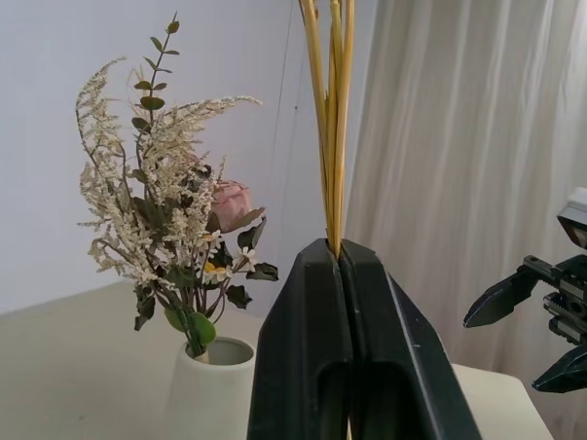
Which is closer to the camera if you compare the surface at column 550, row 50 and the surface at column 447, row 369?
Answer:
the surface at column 447, row 369
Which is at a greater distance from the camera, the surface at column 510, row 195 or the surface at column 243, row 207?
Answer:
the surface at column 510, row 195
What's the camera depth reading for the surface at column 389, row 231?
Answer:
1302 millimeters
